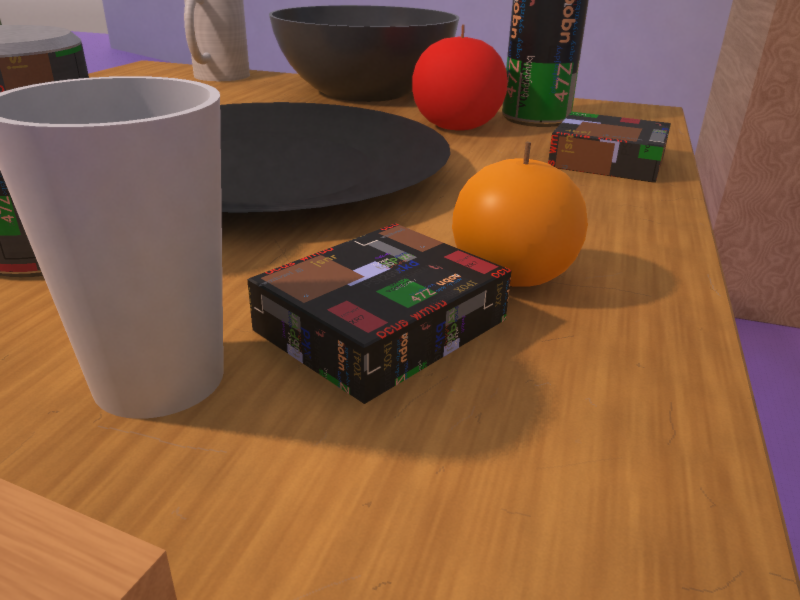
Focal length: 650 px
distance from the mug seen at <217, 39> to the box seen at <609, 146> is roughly 47.8 centimeters
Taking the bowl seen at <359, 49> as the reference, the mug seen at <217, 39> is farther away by 12.7 centimeters.
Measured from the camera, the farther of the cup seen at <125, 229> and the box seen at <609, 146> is the box.
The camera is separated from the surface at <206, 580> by 17.8 centimeters.
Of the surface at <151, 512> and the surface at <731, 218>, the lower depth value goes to the surface at <151, 512>.
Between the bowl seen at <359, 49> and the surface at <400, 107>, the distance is 7.7 centimeters.
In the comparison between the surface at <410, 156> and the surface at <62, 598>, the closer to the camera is the surface at <62, 598>.
